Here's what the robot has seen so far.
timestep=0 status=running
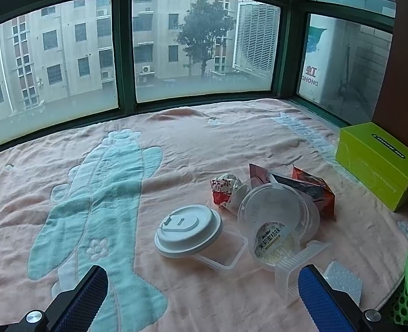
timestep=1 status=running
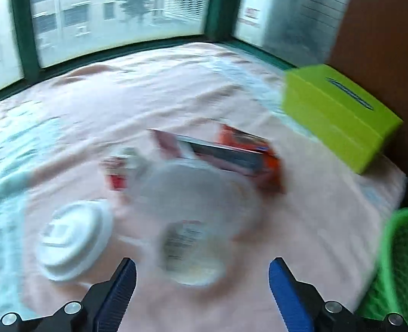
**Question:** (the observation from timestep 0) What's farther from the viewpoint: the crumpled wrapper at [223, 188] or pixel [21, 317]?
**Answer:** Measured from the camera, the farther of the crumpled wrapper at [223, 188] and pixel [21, 317] is the crumpled wrapper at [223, 188].

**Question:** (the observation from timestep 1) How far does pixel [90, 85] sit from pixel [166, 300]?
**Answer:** The vector from pixel [166, 300] to pixel [90, 85] has a length of 465 millimetres.

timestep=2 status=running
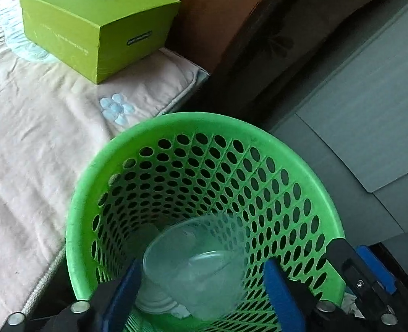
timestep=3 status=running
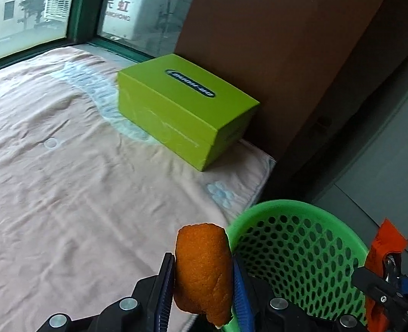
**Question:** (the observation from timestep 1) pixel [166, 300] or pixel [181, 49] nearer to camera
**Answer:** Of the two, pixel [166, 300] and pixel [181, 49], the one nearest the camera is pixel [166, 300].

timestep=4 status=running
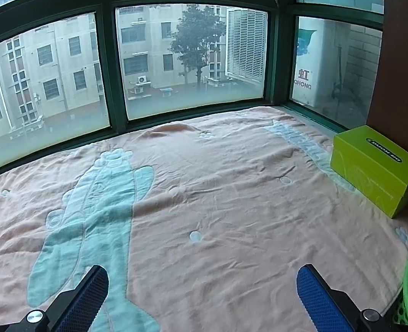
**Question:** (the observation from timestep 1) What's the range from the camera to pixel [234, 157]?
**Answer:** The estimated depth of pixel [234, 157] from the camera is 236 millimetres.

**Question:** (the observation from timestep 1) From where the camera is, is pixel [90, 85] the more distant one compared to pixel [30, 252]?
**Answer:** Yes

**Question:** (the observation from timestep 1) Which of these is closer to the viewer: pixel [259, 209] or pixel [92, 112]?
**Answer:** Of pixel [259, 209] and pixel [92, 112], the camera is closer to pixel [259, 209].

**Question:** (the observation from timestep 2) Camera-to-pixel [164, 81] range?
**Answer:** The distance between the lens and pixel [164, 81] is 309 millimetres.

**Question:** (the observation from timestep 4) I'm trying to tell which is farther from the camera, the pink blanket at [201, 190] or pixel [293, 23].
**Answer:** When the pink blanket at [201, 190] and pixel [293, 23] are compared by camera distance, the farther is pixel [293, 23].

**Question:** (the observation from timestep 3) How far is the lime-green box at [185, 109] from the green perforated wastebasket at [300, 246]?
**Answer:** Measured in 3D, the distance from the lime-green box at [185, 109] to the green perforated wastebasket at [300, 246] is 303 millimetres.

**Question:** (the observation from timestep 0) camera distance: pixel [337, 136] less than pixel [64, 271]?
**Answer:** No

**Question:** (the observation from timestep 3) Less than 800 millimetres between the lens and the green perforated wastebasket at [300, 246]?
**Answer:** Yes

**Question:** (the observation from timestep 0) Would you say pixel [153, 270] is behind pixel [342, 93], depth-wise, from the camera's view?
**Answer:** No

